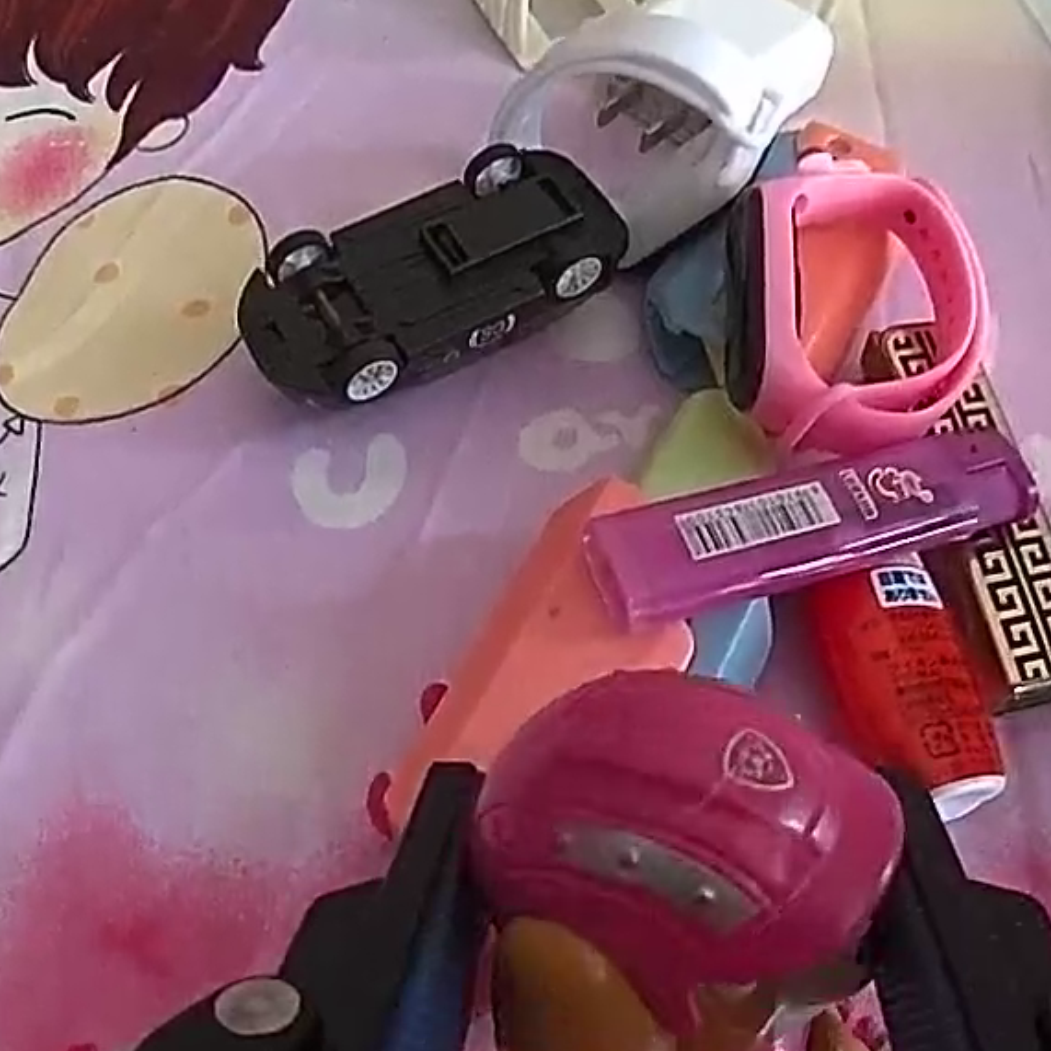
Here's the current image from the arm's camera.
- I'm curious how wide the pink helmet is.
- 3.5 centimetres.
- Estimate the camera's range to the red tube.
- 18.1 centimetres.
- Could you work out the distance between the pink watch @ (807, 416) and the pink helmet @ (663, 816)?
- 11.1 centimetres.
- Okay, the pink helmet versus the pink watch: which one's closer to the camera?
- The pink helmet.
